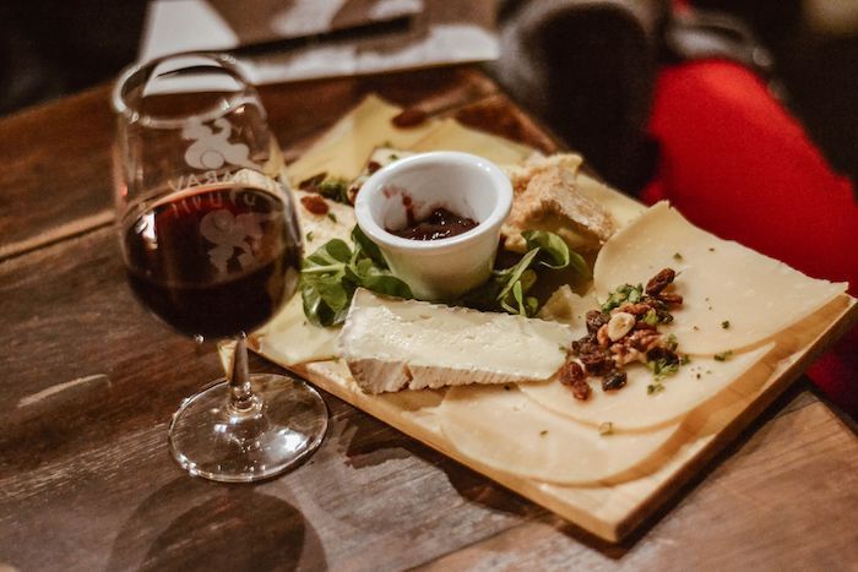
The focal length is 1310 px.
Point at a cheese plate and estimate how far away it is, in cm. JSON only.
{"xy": [530, 404], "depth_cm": 48.9}
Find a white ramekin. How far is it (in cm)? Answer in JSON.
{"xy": [429, 195], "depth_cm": 54.8}
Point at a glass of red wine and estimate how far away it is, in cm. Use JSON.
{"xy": [215, 252], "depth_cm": 46.0}
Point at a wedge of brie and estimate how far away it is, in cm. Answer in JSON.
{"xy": [444, 346], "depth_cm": 50.2}
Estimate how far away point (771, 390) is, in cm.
48.8
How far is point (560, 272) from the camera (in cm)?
54.7
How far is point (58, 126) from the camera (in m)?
0.708
